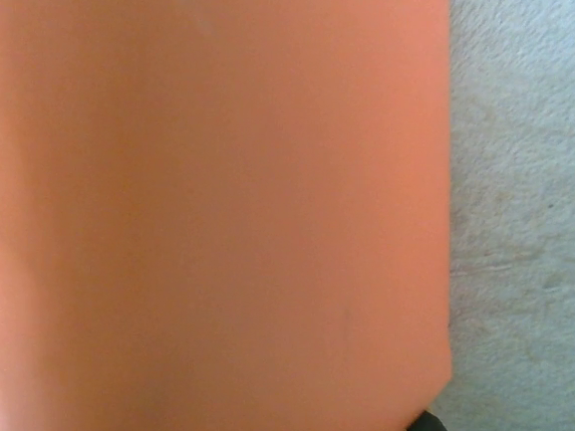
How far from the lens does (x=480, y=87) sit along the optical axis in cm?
6.8

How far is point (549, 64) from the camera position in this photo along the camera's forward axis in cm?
6.2

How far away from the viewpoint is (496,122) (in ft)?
0.221

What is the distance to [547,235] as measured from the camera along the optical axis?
0.066 meters

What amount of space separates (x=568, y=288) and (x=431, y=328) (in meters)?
0.023

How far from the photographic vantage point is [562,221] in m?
0.065

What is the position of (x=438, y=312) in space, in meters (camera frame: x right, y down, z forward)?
(0.029, 0.019, 0.076)

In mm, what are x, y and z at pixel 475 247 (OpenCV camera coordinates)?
(35, 6, 73)

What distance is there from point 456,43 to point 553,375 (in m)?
0.060

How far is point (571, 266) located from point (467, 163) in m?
0.023

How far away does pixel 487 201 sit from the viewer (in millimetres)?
70

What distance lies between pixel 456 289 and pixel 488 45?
1.72 inches

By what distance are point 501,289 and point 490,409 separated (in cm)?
2.5

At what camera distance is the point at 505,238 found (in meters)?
0.070

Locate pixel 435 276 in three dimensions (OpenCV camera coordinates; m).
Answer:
(0.028, 0.011, 0.075)

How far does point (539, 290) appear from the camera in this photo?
68 mm

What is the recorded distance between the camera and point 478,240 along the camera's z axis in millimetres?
72
